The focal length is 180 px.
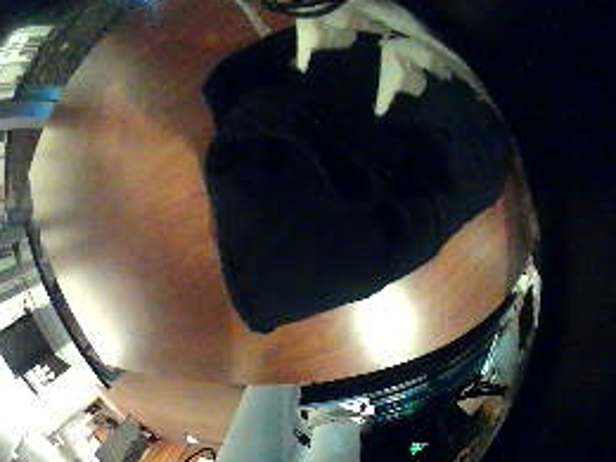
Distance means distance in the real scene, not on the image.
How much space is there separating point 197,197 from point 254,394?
116.9cm

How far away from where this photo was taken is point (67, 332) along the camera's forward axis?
14.2 centimetres

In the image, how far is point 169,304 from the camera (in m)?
0.14

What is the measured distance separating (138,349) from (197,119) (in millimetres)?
324

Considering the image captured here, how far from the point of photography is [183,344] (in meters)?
0.14

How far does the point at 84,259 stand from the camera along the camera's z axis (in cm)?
11.6

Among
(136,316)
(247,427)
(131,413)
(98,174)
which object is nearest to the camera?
(98,174)

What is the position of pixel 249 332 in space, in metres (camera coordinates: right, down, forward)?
(-0.048, 0.096, 0.144)

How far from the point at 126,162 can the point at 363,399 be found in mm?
453

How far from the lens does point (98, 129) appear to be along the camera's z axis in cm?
9.9

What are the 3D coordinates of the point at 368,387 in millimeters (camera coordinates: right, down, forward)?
(131, 242, 241)

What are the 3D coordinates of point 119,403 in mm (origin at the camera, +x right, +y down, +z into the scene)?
(-3709, 3919, 1093)

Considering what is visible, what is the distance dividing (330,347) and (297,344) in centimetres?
3.1

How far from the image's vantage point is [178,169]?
0.12m

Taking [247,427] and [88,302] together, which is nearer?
[88,302]

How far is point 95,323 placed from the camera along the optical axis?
0.13m

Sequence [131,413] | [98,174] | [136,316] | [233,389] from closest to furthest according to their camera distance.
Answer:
[98,174], [136,316], [233,389], [131,413]

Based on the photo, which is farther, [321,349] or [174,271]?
[321,349]

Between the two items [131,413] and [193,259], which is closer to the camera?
[193,259]

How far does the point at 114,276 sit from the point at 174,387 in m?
2.15

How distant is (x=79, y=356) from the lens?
15.7 centimetres

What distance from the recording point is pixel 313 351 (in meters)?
0.15

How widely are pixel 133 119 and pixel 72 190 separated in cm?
16.6
